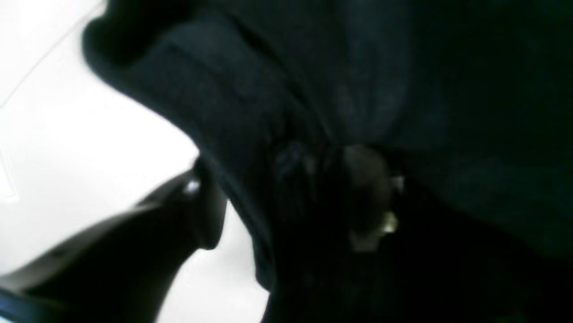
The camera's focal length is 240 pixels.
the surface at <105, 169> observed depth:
0.166 m
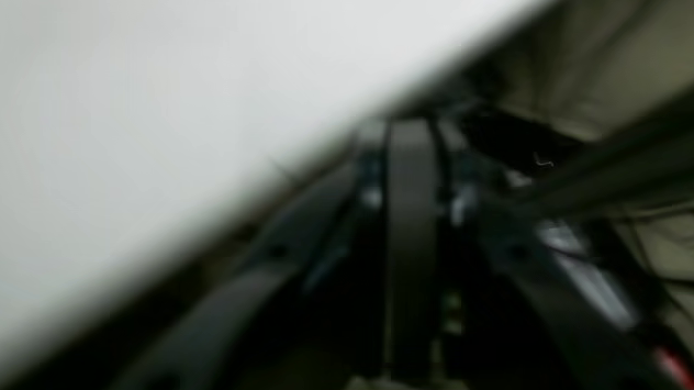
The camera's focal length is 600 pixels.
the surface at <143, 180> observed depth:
0.133 m
